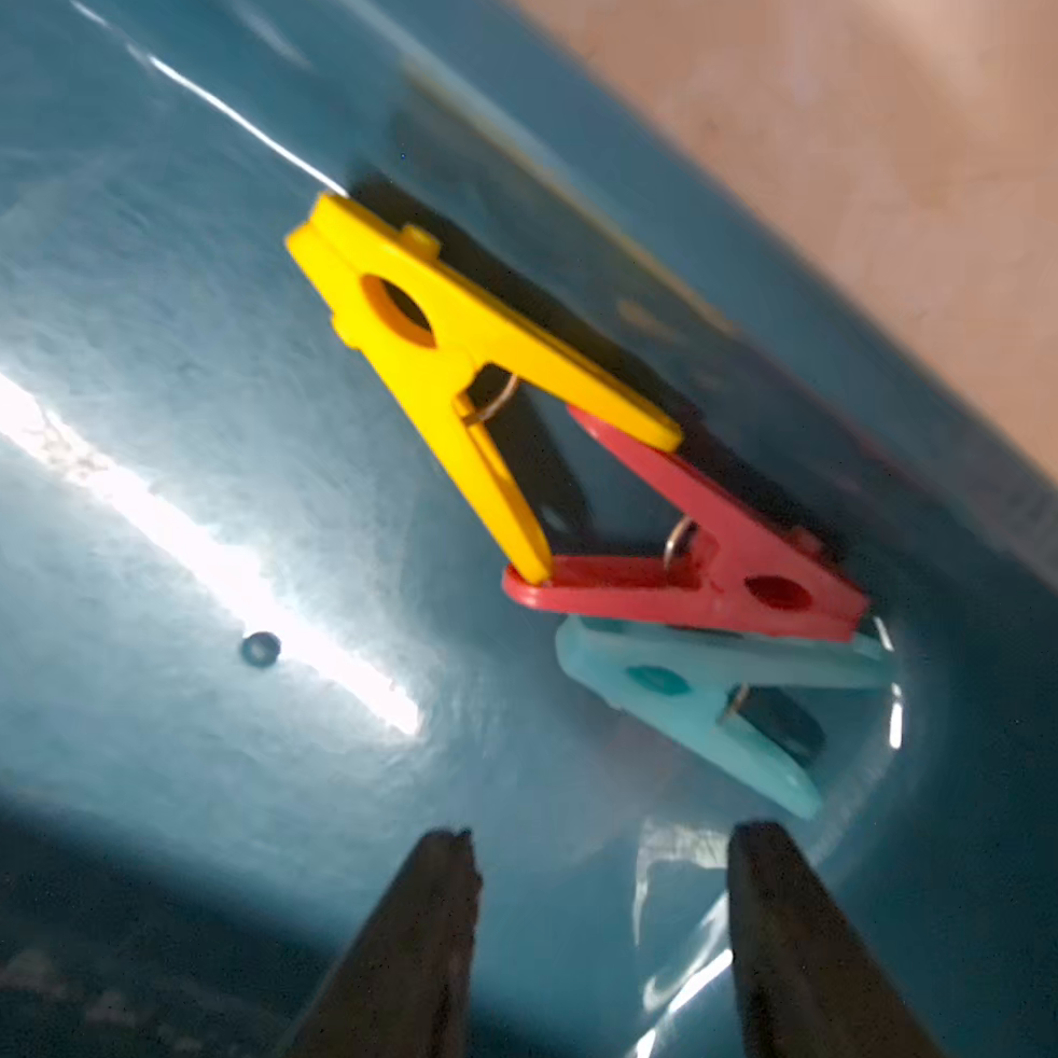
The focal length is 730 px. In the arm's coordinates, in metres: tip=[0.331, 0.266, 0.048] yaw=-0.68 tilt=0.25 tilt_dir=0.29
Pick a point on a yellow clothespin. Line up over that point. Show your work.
Yellow clothespin: pixel (431, 351)
Where the gripper would land: (566, 731)
Gap right in the image ~ -0.020 m
Gap up in the image ~ 0.064 m
Image right, in the arm's axes = (cos(yaw), sin(yaw)) = (cos(-0.68), sin(-0.68)) = (0.778, -0.629)
Image up, in the arm's axes = (-sin(yaw), cos(yaw)) = (0.629, 0.778)
Move = gap right * image right + gap up * image up = -0.020 * (0.778, -0.629) + 0.064 * (0.629, 0.778) = (0.025, 0.062) m
Goal = tip + move = (0.331, 0.266) + (0.025, 0.062) = (0.356, 0.328) m
Length of the move = sqrt(0.025**2 + 0.062**2) = 0.067 m
Lined up before the move (within 0.02 m)? 0.067 >= 0.02, so no
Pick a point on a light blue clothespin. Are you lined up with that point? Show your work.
Light blue clothespin: pixel (676, 679)
Where the gripper would land: (566, 731)
Gap right in the image ~ 0.018 m
Gap up in the image ~ 0.011 m
Image right, in the arm's axes = (cos(yaw), sin(yaw)) = (cos(-0.68), sin(-0.68)) = (0.778, -0.629)
Image up, in the arm's axes = (-sin(yaw), cos(yaw)) = (0.629, 0.778)
Move = gap right * image right + gap up * image up = 0.018 * (0.778, -0.629) + 0.011 * (0.629, 0.778) = (0.021, -0.003) m
Goal = tip + move = (0.331, 0.266) + (0.021, -0.003) = (0.352, 0.263) m
Length of the move = sqrt(0.021**2 + (-0.003)**2) = 0.021 m
Lined up (within 0.02 m)? 0.021 >= 0.02, so no
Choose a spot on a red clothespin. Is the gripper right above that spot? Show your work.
Red clothespin: pixel (748, 580)
Where the gripper would land: (566, 731)
Gap right in the image ~ 0.027 m
Gap up in the image ~ 0.030 m
Image right, in the arm's axes = (cos(yaw), sin(yaw)) = (cos(-0.68), sin(-0.68)) = (0.778, -0.629)
Image up, in the arm's axes = (-sin(yaw), cos(yaw)) = (0.629, 0.778)
Move = gap right * image right + gap up * image up = 0.027 * (0.778, -0.629) + 0.030 * (0.629, 0.778) = (0.040, 0.006) m
Goal = tip + move = (0.331, 0.266) + (0.040, 0.006) = (0.371, 0.272) m
Length of the move = sqrt(0.040**2 + 0.006**2) = 0.040 m
Lined up (within 0.02 m)? 0.040 >= 0.02, so no
